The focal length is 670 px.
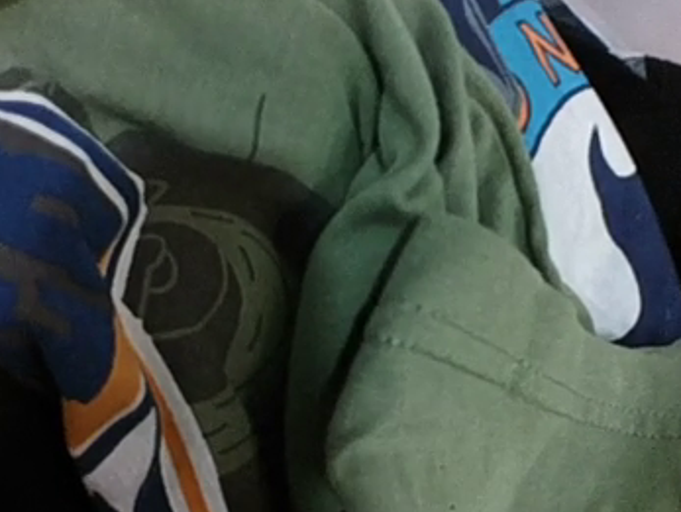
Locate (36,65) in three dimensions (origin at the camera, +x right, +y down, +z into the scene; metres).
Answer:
(-0.043, -0.026, 0.084)

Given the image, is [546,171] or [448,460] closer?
[448,460]

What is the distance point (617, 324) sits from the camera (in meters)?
0.170

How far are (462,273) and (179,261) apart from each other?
4.7cm

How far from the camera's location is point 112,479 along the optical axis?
85 millimetres

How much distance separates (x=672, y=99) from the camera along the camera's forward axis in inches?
7.62

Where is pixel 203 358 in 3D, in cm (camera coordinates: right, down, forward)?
(-2.1, 1.5, 9.9)

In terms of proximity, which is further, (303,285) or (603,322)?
(603,322)

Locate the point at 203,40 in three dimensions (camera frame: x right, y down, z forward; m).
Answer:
(-0.021, -0.033, 0.097)

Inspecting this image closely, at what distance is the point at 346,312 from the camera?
0.347ft

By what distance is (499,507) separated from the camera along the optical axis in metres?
0.122

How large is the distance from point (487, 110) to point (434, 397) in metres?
0.073

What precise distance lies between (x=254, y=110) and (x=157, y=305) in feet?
0.110

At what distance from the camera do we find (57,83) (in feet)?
0.282

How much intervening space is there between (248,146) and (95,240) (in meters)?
0.031

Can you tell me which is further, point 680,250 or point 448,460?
point 680,250

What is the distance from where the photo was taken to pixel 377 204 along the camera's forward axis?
10.8 centimetres

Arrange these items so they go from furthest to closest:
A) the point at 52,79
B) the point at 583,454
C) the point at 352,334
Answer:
1. the point at 583,454
2. the point at 352,334
3. the point at 52,79

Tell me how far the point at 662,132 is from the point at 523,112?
0.058 meters

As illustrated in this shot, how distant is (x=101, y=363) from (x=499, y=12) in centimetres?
13.9

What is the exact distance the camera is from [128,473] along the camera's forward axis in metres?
0.086

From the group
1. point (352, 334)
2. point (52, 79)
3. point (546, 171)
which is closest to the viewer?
point (52, 79)

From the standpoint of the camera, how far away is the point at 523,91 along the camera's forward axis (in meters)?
0.167
